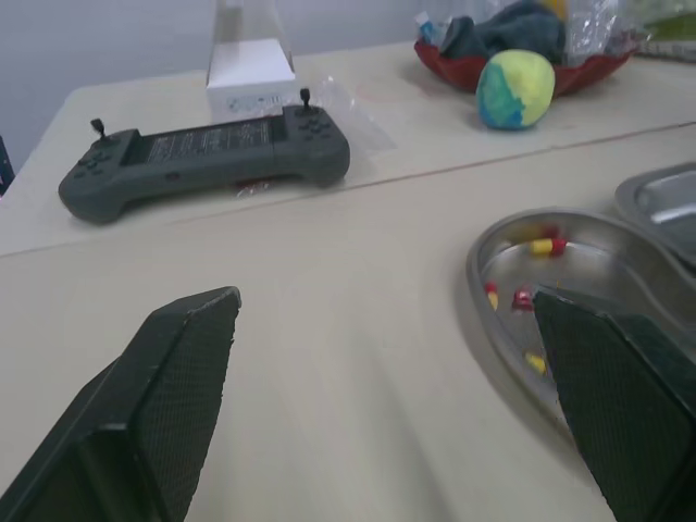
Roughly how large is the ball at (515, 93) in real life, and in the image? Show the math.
True size ≈ 6.7 cm
Edge pixels: (515, 50), (515, 128)
Size in pixels = 128 - 50 = 78 px
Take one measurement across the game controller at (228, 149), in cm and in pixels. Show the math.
True size ≈ 20.9 cm
Edge pixels: (66, 176), (340, 131)
Size in pixels = √((340 - 66)² + (176 - 131)²) = 278 px
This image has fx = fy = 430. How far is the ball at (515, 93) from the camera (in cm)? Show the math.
Distance from the camera = focal length × true size / size in pixels = 430 × 6.7 / 78 = 36.9 cm
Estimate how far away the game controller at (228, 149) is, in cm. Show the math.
Distance from the camera = focal length × true size / size in pixels = 430 × 20.9 / 278 = 32.3 cm
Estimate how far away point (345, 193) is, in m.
0.336
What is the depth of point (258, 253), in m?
0.281
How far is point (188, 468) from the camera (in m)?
0.072
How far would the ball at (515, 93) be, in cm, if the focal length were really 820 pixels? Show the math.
Distance from the camera = focal length × true size / size in pixels = 820 × 6.7 / 78 = 70.4 cm
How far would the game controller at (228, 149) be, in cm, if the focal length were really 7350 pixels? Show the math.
Distance from the camera = focal length × true size / size in pixels = 7350 × 20.9 / 278 = 552.6 cm
